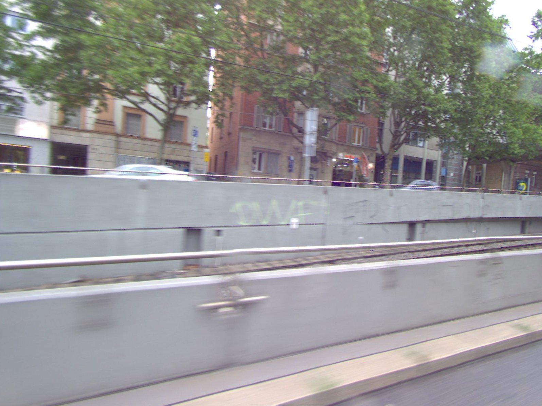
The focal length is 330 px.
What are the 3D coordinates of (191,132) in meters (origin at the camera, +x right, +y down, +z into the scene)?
(-5.36, -4.57, 22.97)

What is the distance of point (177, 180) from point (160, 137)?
18.6m

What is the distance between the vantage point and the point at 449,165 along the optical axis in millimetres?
41394

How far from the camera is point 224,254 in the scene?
1142 cm

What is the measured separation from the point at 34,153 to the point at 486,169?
55.0 meters

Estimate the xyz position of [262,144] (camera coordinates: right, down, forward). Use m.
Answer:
(-0.79, -5.19, 30.77)

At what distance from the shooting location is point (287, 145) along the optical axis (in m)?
31.7

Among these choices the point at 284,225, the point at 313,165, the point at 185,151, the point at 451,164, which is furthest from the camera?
the point at 451,164

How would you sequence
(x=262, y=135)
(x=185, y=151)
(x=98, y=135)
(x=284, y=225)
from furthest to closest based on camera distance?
(x=262, y=135), (x=185, y=151), (x=98, y=135), (x=284, y=225)

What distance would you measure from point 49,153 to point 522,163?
55.8 metres

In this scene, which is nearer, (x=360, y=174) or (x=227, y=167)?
(x=360, y=174)

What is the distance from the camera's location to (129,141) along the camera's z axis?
87.9ft

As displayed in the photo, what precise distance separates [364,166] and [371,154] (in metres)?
5.73

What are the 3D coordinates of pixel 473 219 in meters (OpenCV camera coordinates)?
(11.07, 0.85, 17.62)

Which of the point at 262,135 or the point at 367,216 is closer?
the point at 367,216

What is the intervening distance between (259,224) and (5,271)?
713 cm

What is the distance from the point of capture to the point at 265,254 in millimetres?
12124

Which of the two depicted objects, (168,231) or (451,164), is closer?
(168,231)

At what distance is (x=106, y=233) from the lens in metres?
9.86

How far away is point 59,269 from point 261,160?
75.1 ft

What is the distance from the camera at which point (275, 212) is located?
1216 centimetres

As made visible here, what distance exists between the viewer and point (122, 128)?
88.1 feet

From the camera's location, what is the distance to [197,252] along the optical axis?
11.3 meters
